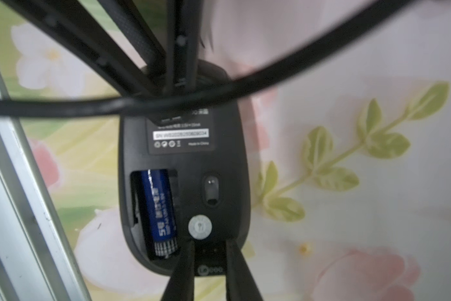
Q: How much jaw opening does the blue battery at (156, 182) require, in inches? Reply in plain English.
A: The blue battery at (156, 182) is approximately 0.5 inches in width.
